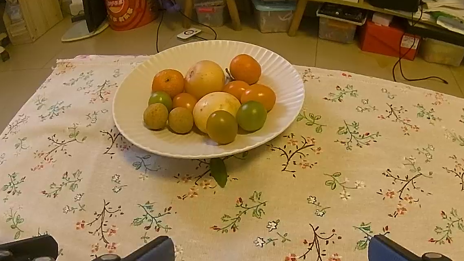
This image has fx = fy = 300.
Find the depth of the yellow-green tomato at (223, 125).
roughly 0.26 m
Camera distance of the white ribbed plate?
roughly 0.34 m
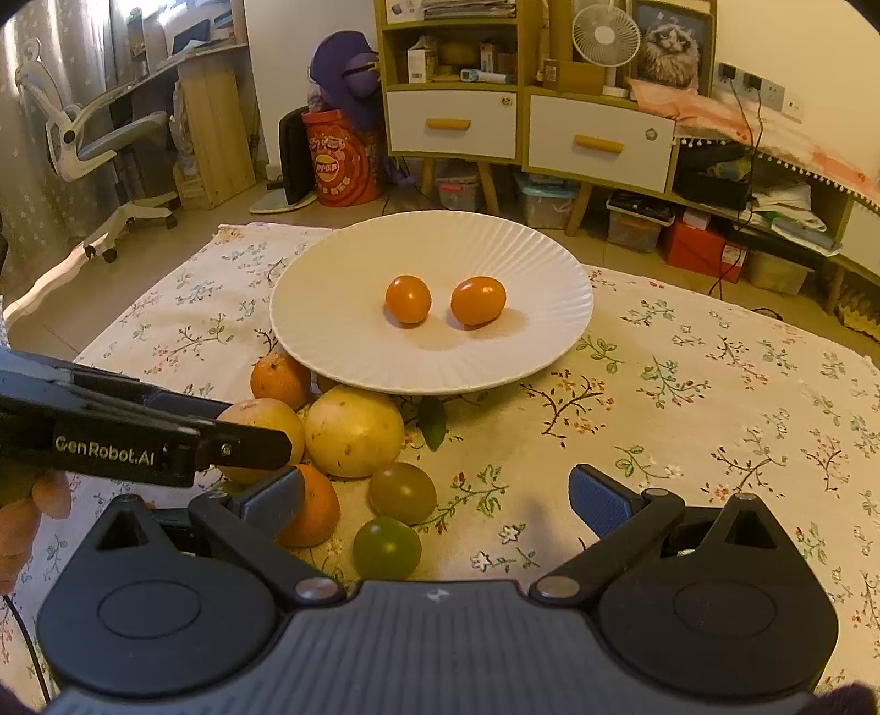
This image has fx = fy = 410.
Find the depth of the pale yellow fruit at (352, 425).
roughly 0.19 m
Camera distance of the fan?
roughly 0.70 m
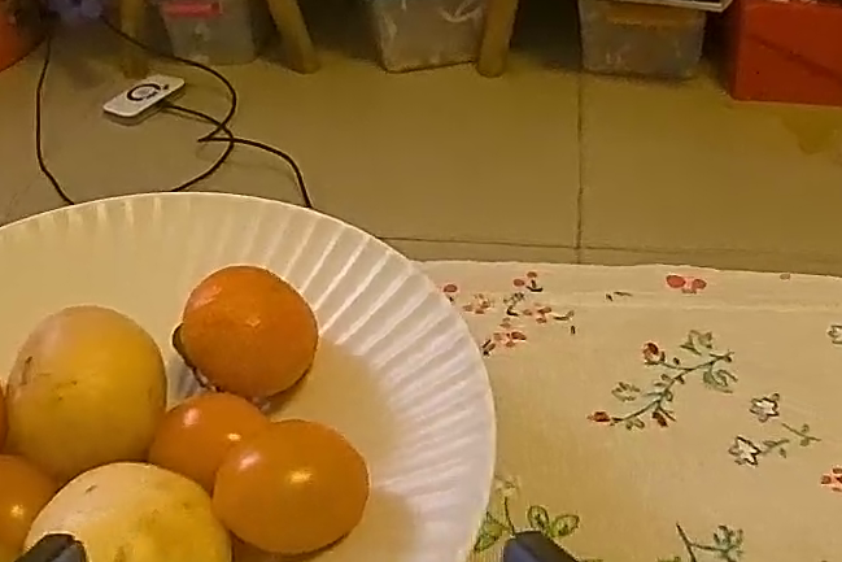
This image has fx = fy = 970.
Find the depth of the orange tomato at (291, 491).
roughly 0.22 m
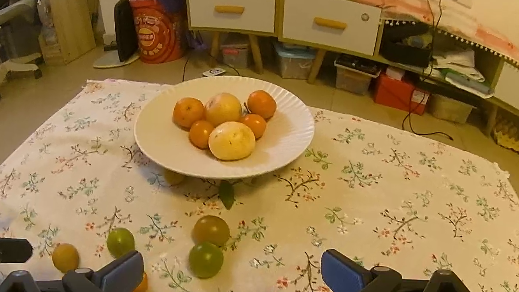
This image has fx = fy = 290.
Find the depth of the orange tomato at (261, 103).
roughly 0.34 m
